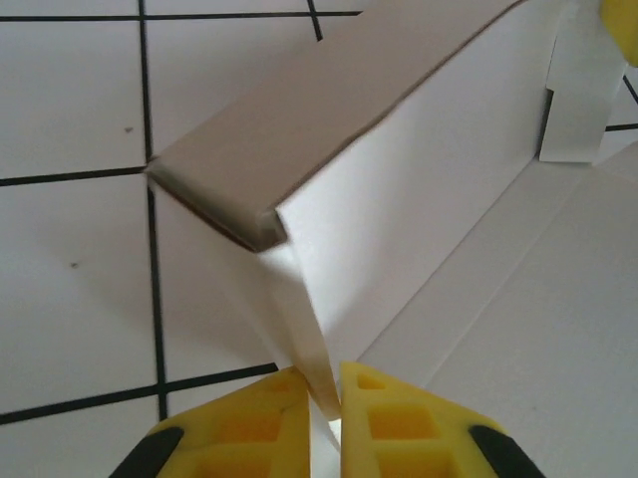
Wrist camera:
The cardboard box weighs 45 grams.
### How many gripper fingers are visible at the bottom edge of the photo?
There are two gripper fingers.

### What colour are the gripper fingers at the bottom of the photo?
Yellow

### Camera distance of point (x=132, y=73)? (in mm) No need to be exact. Number only.
207

### Is the distance from the camera to point (x=130, y=438) smaller than the distance from the camera to point (x=147, y=129)?
Yes

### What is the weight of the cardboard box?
45 grams

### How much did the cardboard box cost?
Can't tell from the photo.

